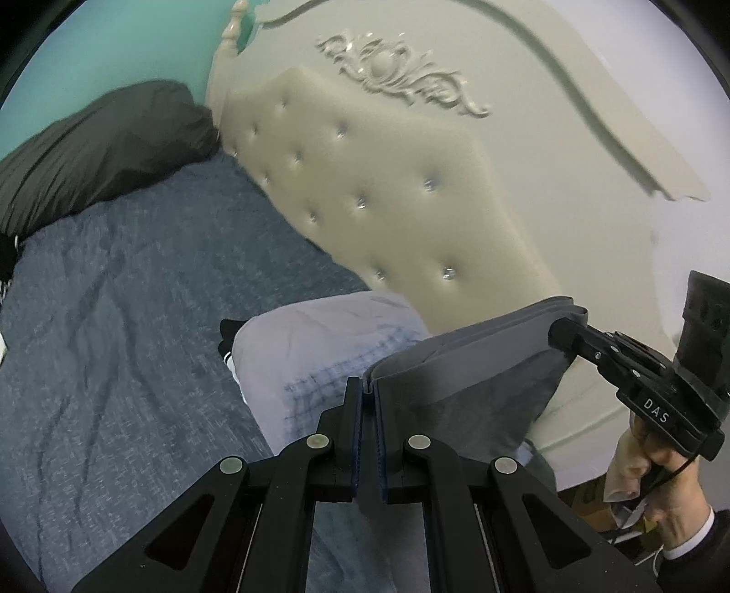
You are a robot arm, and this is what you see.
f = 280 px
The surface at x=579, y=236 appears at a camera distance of 283 millimeters.
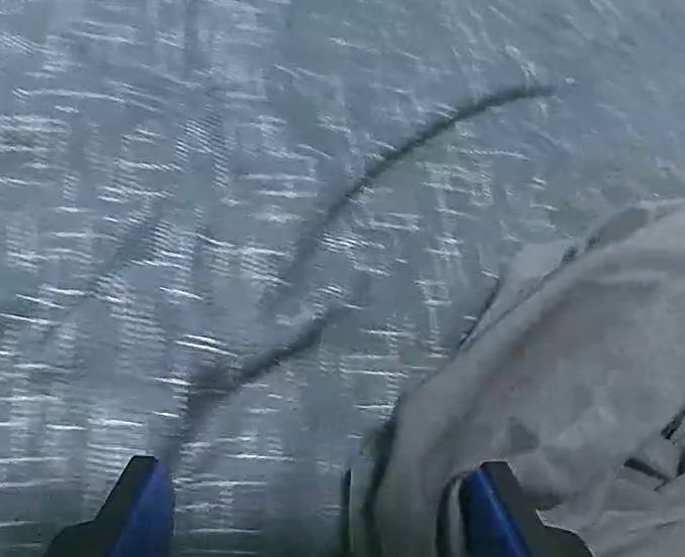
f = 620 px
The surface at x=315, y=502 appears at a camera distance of 129 millimeters.
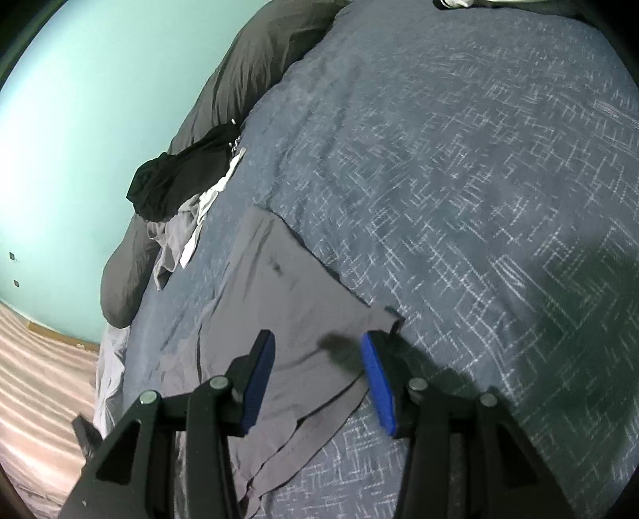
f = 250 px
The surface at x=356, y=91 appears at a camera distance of 241 millimeters.
